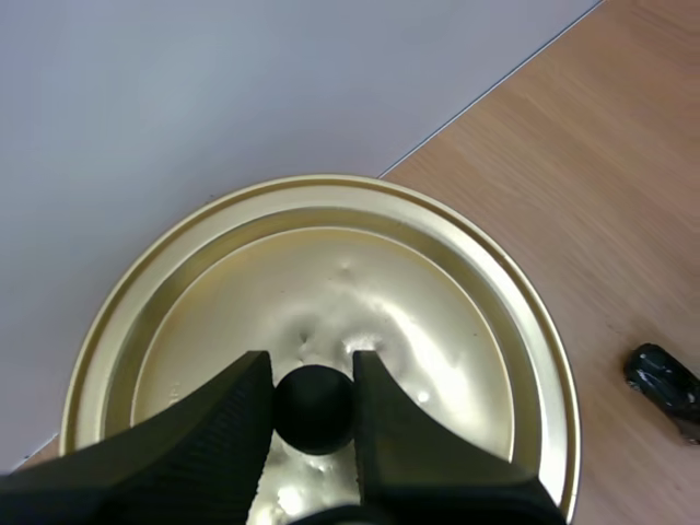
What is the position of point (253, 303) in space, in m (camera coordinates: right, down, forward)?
(-0.038, 0.015, 0.153)

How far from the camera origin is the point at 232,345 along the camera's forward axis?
5.89 inches

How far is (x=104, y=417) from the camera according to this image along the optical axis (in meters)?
0.133

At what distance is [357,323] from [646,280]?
24.8cm

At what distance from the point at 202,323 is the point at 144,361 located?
23 mm

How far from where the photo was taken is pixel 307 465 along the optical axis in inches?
5.43

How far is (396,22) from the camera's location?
24.3 cm

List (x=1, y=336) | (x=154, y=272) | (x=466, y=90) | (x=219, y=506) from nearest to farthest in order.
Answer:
1. (x=219, y=506)
2. (x=154, y=272)
3. (x=1, y=336)
4. (x=466, y=90)

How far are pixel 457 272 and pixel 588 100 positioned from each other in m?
0.286

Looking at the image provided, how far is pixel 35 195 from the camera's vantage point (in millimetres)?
171

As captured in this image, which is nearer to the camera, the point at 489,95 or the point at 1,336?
the point at 1,336

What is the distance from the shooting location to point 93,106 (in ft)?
0.545

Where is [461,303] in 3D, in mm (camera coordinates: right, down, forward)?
(37, 15, 151)

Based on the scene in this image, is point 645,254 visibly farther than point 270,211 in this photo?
Yes

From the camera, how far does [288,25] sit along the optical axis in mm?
199

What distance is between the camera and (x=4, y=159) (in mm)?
158

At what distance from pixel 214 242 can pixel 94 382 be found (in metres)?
0.059

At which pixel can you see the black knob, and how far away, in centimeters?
(314, 411), 12.0 centimeters
